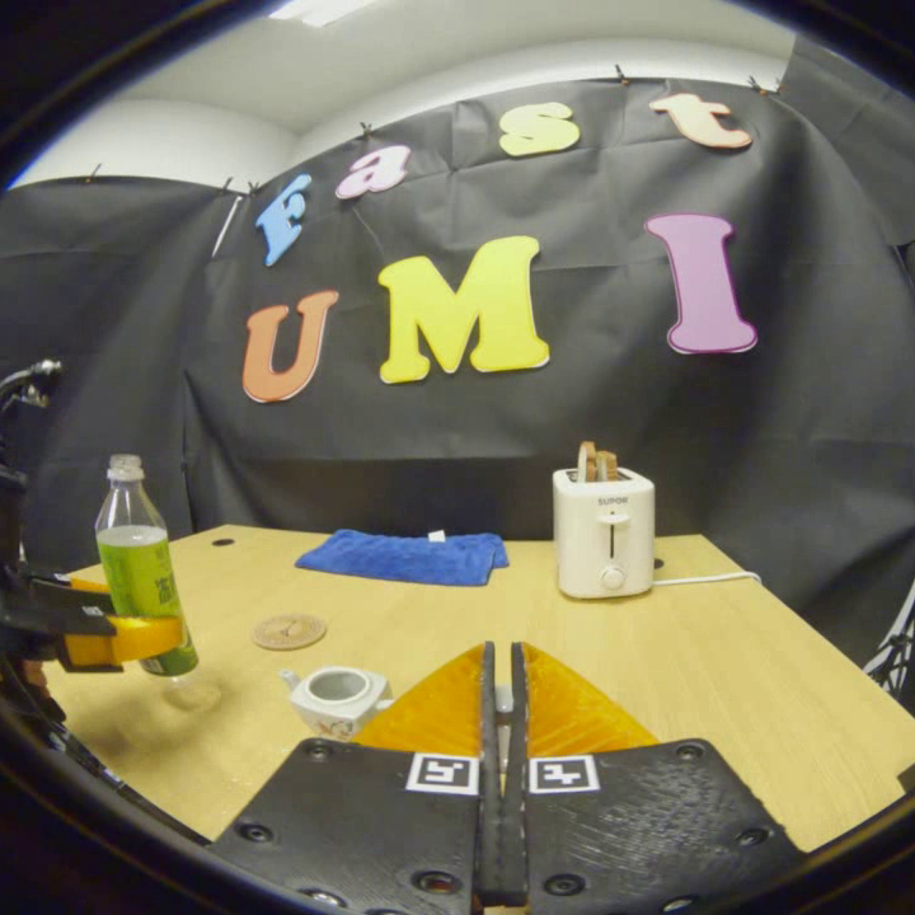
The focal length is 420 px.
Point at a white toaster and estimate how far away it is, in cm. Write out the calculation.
Pixel: (603, 530)
Edge pixels: (554, 533), (653, 533)
Size in the image = 653 - 554 = 99 px
Real size ≈ 12.9 cm
Depth = focal length × real size / size in the image = 420 × 12.9 / 99 = 54.7 cm
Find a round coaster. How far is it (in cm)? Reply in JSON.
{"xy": [289, 629], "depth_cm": 42.3}
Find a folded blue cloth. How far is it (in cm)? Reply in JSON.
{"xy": [404, 557], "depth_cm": 69.1}
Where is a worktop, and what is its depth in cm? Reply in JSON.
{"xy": [709, 661], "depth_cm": 33.6}
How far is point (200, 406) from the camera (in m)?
1.10
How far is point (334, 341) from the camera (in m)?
0.90
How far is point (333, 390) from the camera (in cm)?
91.4
